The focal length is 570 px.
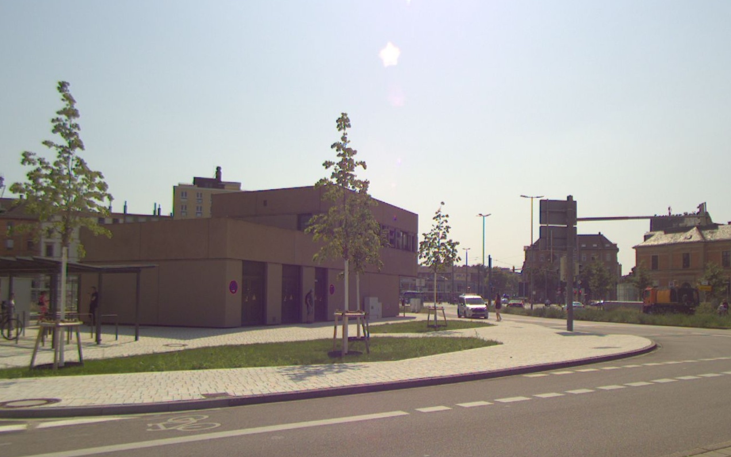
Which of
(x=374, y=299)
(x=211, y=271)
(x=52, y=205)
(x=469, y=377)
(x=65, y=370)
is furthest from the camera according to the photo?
(x=374, y=299)

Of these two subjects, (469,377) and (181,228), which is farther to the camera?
(181,228)

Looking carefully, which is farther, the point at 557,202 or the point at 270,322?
the point at 557,202

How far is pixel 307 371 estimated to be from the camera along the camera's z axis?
9.85m

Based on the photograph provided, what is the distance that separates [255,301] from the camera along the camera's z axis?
2640 centimetres

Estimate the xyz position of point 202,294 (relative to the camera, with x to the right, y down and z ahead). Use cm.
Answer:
(-694, 274, 2441)

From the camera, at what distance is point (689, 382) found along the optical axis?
8582mm

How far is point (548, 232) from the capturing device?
27.0 m

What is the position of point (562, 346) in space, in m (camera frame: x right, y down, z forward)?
(5.07, 2.93, 14.23)

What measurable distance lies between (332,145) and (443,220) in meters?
13.8

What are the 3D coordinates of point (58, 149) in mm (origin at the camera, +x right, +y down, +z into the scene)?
(-6534, -1598, 12545)

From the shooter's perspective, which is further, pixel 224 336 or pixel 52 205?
pixel 224 336

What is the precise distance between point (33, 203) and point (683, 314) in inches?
1435

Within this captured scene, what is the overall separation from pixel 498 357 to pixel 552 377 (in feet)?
7.32

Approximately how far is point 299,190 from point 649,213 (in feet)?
62.3

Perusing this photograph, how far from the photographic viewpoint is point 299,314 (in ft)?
95.5

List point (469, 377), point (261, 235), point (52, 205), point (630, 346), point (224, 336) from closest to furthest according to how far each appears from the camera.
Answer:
point (469, 377) → point (52, 205) → point (630, 346) → point (224, 336) → point (261, 235)

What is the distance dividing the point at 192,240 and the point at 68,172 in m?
12.9

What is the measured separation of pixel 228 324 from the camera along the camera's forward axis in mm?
23219

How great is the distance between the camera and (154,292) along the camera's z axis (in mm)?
25632

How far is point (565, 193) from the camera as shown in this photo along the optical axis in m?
26.9

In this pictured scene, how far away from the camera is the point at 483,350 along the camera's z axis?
13.4m

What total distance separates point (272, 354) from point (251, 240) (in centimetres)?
1242
